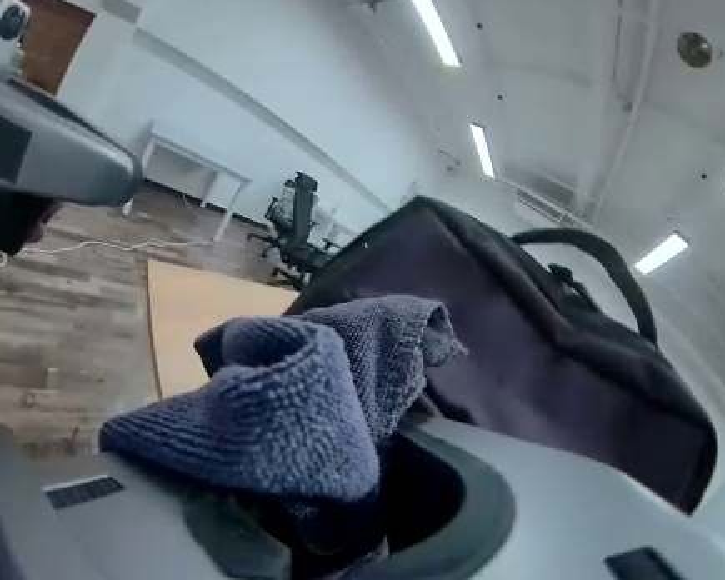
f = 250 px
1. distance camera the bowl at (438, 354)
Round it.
Not in view
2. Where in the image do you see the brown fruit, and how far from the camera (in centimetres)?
Brown fruit not found
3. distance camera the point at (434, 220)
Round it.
~18 centimeters
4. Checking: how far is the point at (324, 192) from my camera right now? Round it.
~388 centimeters
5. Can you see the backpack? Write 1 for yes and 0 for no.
1
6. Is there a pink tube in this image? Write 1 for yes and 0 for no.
0
